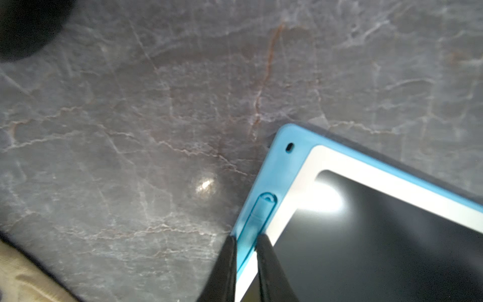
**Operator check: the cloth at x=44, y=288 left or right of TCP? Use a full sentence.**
To line up with the cloth at x=44, y=288, the gripper must shift left.

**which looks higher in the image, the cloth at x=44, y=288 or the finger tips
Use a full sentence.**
In the image, the finger tips appear higher than the cloth at x=44, y=288.

